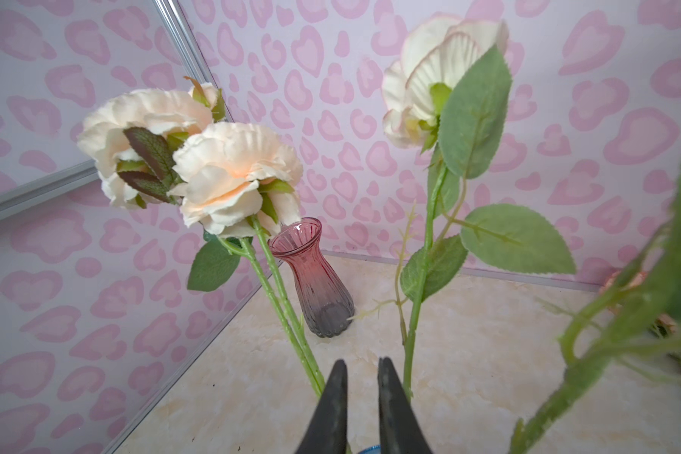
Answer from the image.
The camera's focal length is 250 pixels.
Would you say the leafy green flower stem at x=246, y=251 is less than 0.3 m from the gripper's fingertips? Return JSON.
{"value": true}

